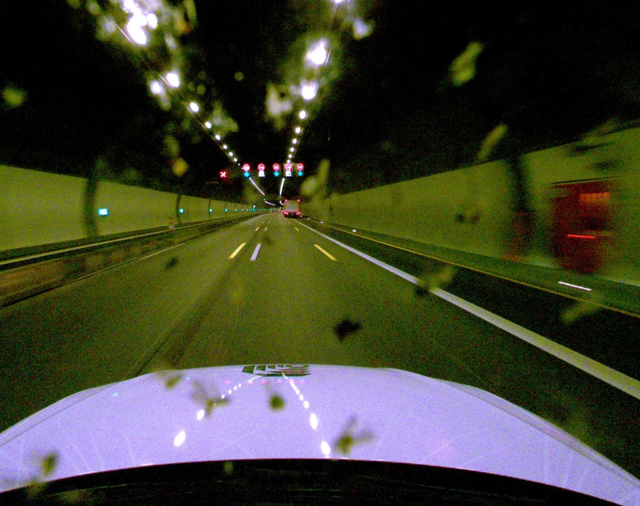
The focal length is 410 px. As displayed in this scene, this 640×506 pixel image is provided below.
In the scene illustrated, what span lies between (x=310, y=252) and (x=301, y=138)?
20.0 m

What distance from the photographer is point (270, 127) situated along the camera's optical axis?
32332mm

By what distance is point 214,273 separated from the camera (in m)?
9.99

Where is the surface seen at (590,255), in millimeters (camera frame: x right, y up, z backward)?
(5956, -4, -10131)

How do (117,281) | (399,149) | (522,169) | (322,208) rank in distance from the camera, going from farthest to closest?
1. (322,208)
2. (399,149)
3. (522,169)
4. (117,281)

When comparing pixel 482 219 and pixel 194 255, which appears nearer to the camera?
pixel 194 255

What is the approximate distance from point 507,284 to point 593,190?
120 inches

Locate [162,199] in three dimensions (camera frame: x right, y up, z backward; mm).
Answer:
(-13721, 4527, -34031)

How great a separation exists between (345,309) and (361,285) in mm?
2125

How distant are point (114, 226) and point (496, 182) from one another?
66.9 ft

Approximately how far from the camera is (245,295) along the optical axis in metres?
7.46

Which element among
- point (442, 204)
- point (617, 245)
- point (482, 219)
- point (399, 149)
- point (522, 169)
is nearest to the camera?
point (617, 245)

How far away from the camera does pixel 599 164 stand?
9.48m

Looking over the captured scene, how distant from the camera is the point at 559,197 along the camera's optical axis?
35.9 feet

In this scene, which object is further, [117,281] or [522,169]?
[522,169]

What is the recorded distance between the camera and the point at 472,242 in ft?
49.6

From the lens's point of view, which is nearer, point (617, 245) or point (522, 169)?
point (617, 245)

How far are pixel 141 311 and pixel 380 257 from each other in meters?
9.13

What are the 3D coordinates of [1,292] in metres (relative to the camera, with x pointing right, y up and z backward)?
(-5.04, -0.63, -6.05)

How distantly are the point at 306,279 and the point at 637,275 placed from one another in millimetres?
6273

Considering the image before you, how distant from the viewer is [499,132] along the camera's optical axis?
12.2m

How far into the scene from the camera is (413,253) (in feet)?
52.5

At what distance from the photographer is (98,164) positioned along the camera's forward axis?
1971cm
